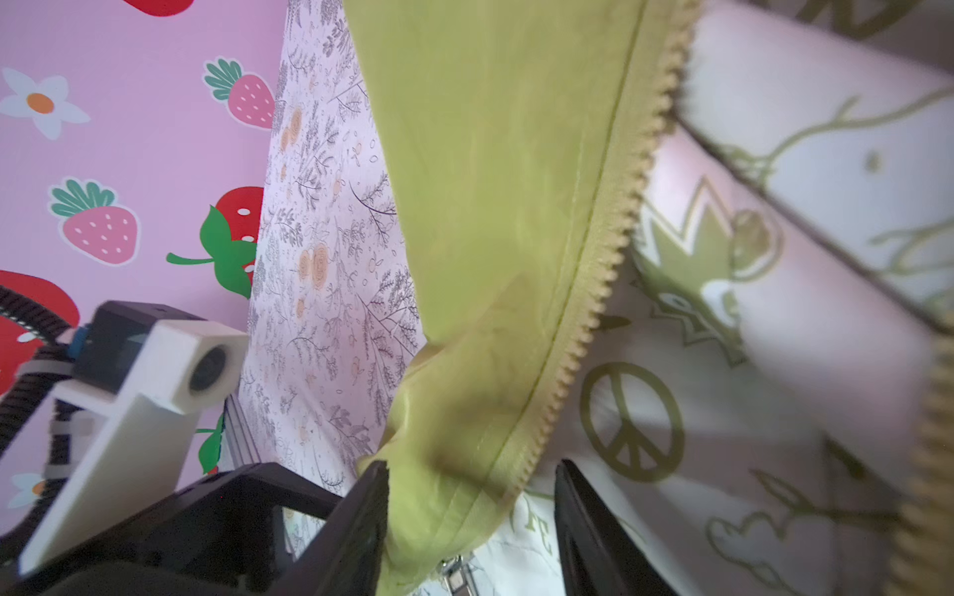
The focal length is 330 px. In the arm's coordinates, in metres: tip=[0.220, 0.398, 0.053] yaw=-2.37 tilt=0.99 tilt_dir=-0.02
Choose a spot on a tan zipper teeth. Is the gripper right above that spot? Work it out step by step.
Tan zipper teeth: pixel (614, 247)
Going straight down, the gripper lands at: (475, 479)
Error right in the image ≈ 0.047 m
Error up in the image ≈ 0.054 m
Image right, in the arm's axes = (cos(yaw), sin(yaw)) = (cos(-2.37), sin(-2.37)) = (-0.717, -0.697)
Image up, in the arm's axes = (-sin(yaw), cos(yaw)) = (0.697, -0.717)
Move = error right * image right + error up * image up = 0.047 * (-0.717, -0.697) + 0.054 * (0.697, -0.717) = (0.004, -0.071) m
Goal = tip + move = (0.220, 0.398) + (0.004, -0.071) = (0.224, 0.327) m
Length of the move = sqrt(0.004^2 + (-0.071)^2) = 0.071 m
Lined up (within 0.02 m)? 0.071 >= 0.02, so no
